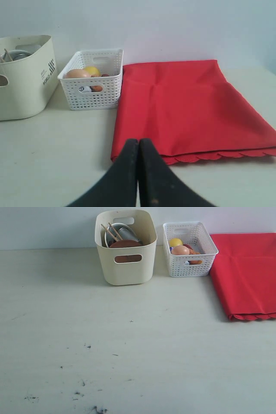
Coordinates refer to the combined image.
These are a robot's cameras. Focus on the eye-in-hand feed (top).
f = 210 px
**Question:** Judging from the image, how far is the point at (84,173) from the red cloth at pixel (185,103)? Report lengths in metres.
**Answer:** about 0.283 m

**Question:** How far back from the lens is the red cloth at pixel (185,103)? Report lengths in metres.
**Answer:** about 0.517 m

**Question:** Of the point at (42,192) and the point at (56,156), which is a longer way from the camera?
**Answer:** the point at (56,156)

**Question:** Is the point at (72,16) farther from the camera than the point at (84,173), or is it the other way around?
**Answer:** the point at (72,16)

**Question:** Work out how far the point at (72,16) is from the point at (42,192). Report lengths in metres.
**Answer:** about 0.470 m

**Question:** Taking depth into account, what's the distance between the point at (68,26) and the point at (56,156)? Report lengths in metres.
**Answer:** about 0.393 m

